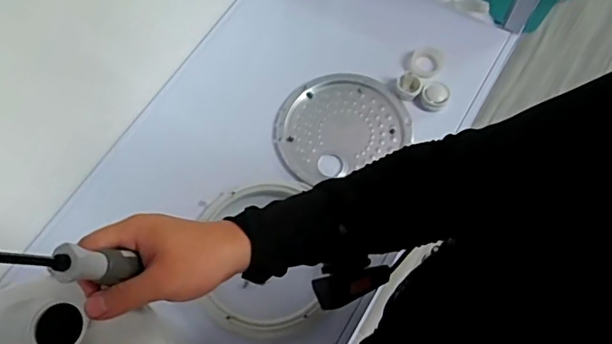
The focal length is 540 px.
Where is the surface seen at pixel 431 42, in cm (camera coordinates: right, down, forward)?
(20.3, -21.0, 86.8)

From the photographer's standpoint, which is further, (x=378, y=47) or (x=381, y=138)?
(x=378, y=47)

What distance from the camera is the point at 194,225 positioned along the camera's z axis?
0.437 meters

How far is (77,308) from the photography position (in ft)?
1.452

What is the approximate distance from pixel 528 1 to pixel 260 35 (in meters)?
0.429

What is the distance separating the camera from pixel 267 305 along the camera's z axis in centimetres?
63.2

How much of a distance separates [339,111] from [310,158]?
8.7cm

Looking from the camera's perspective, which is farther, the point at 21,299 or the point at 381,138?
the point at 381,138

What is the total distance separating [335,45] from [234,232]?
558 millimetres

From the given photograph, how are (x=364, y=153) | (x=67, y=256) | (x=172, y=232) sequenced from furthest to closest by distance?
(x=364, y=153) → (x=172, y=232) → (x=67, y=256)

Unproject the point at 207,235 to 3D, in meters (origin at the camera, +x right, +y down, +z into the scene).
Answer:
(-0.079, 0.051, 0.430)

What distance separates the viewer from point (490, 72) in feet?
2.778

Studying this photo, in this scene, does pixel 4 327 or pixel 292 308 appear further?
pixel 292 308

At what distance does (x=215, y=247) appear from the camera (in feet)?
1.378

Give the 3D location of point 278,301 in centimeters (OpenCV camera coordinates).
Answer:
(-3.3, 15.3, 63.2)

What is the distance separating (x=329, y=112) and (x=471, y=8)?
98.0 centimetres

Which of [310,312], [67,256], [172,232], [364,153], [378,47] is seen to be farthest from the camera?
[378,47]

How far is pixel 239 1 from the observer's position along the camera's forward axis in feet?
2.936

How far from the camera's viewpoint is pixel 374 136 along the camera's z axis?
746mm

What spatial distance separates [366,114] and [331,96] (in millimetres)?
58

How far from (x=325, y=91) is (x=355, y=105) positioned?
0.048 metres

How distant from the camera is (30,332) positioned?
436 millimetres

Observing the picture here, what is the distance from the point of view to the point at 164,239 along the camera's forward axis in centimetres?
41.3
